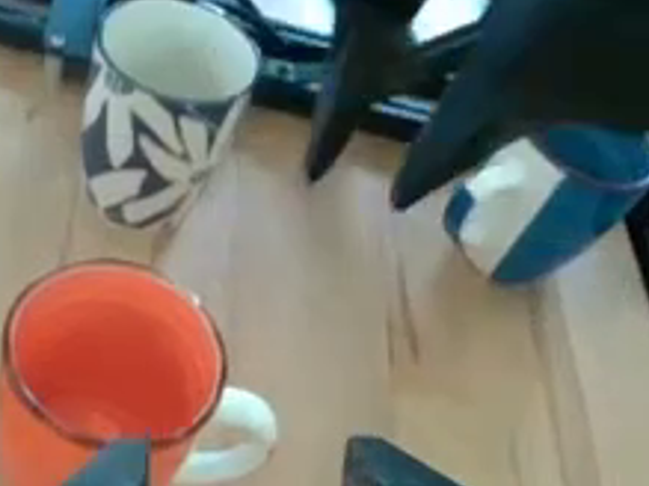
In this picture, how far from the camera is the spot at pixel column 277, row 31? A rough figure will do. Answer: The z-distance from the camera to the spot at pixel column 277, row 31 is 68cm.
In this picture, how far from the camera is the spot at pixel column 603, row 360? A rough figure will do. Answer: The z-distance from the camera to the spot at pixel column 603, row 360 is 61cm.
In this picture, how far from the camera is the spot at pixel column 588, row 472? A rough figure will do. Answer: The z-distance from the camera to the spot at pixel column 588, row 472 is 55cm.
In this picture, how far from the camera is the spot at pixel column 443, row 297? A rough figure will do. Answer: The z-distance from the camera to the spot at pixel column 443, row 297 is 60cm.
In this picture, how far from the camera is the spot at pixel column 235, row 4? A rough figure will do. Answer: The z-distance from the camera to the spot at pixel column 235, row 4 is 68cm.
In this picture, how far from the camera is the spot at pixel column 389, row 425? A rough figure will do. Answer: The z-distance from the camera to the spot at pixel column 389, row 425 is 52cm.
